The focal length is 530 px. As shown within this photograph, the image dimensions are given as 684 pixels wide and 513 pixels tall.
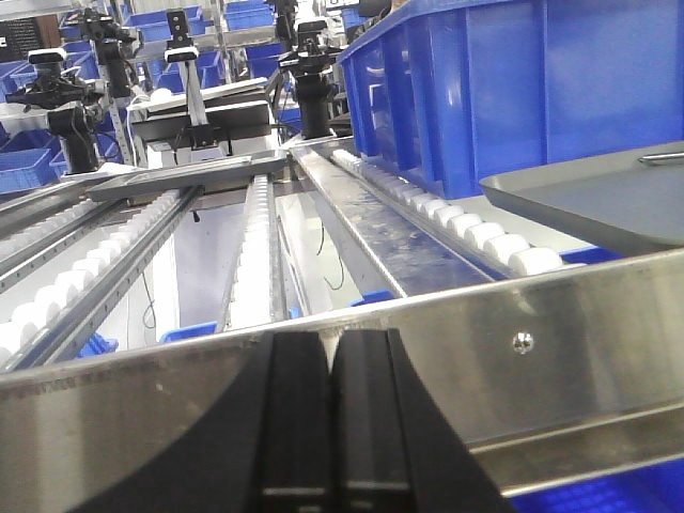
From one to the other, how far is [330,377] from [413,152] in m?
0.494

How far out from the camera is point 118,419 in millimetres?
191

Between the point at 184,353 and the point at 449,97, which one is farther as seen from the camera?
the point at 449,97

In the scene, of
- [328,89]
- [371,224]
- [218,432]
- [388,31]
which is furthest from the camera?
[328,89]

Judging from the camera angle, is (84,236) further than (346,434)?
Yes

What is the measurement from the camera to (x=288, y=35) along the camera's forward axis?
5.709 ft

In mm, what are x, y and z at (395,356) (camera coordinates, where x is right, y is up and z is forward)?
(13, -24, 103)

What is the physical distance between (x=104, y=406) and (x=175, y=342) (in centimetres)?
3.4

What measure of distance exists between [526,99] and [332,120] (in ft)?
3.125

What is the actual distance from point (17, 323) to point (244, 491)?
1.060ft

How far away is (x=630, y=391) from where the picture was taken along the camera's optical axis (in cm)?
21.7

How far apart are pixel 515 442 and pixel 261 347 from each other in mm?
153

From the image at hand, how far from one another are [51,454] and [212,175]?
73.5 centimetres

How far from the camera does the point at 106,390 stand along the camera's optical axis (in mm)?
190

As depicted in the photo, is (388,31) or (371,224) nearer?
(371,224)

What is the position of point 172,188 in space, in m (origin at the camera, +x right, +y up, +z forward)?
(-0.269, 0.078, 0.898)

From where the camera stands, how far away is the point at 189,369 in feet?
0.626

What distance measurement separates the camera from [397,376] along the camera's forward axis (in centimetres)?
9.6

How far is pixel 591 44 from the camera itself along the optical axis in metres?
0.444

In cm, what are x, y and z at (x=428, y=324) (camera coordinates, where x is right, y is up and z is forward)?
(3.8, -3.5, 20.5)

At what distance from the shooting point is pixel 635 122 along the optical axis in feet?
1.540

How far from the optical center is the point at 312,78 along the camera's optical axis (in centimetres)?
127.0

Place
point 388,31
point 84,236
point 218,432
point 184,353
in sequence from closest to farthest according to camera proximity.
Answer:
point 218,432
point 184,353
point 388,31
point 84,236
